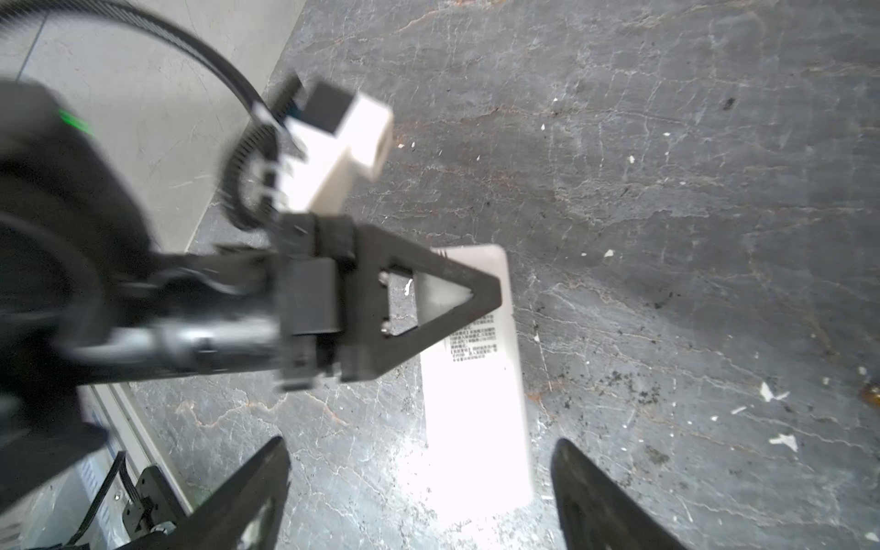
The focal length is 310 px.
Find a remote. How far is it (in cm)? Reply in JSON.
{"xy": [475, 418], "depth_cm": 15.8}
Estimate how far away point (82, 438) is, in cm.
12.9
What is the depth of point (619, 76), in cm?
24.5
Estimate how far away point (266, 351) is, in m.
0.13
